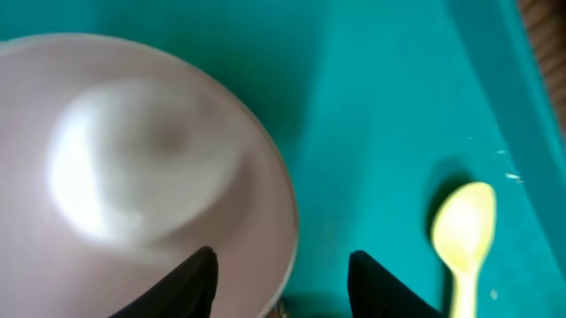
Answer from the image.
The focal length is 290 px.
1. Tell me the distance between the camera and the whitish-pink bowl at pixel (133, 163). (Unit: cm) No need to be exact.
I'd estimate 13 cm.
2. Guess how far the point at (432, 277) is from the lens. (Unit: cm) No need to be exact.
About 16 cm.
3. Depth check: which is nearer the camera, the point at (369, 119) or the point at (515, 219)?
The nearer one is the point at (369, 119).
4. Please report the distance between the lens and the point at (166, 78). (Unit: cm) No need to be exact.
About 12 cm.
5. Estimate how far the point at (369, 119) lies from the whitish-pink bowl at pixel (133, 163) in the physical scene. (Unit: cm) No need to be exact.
Around 11 cm, point to point.
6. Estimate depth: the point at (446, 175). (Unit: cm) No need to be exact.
About 15 cm.
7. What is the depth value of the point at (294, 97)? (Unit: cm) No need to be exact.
Approximately 13 cm.
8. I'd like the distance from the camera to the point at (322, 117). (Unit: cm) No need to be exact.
That's 13 cm.
